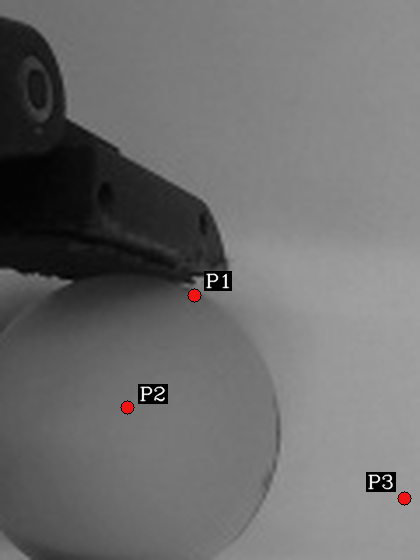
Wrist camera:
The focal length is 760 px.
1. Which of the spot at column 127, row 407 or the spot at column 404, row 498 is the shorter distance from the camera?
The spot at column 127, row 407.
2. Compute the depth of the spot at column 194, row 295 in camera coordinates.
87mm.
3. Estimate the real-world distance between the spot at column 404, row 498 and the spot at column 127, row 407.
65mm.
